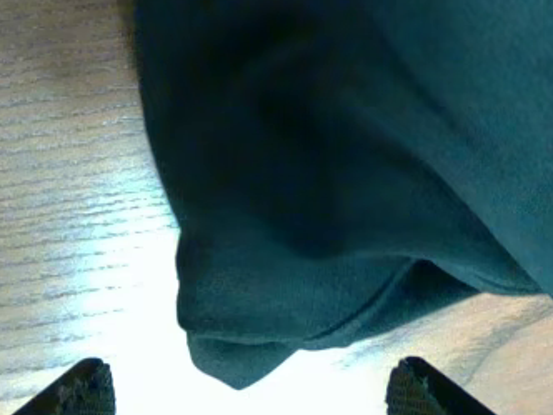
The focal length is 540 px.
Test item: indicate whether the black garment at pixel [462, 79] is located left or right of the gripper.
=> Should be right.
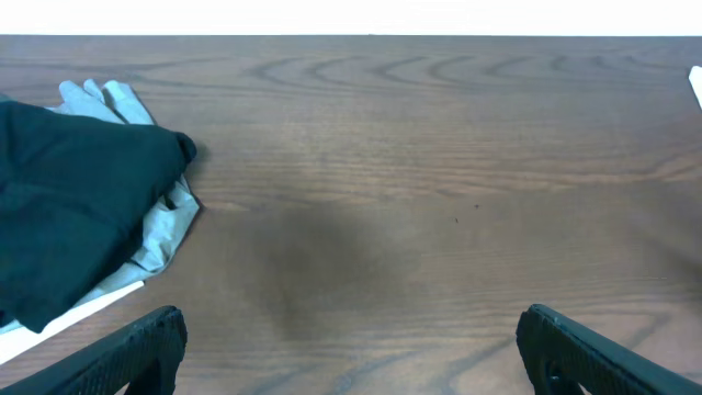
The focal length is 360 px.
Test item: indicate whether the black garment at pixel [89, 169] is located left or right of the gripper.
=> Should be left.
